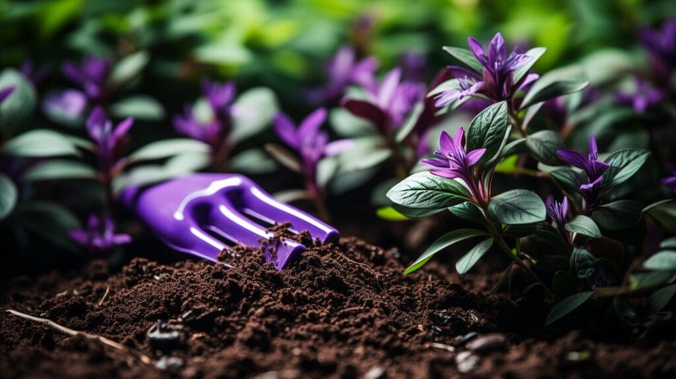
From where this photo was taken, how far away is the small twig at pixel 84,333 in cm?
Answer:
~43.3 centimeters.
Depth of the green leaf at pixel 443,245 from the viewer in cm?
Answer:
~44.7 centimeters.
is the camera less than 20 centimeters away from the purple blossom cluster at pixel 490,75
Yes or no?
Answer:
No.
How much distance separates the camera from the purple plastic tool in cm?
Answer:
~51.1 centimeters.
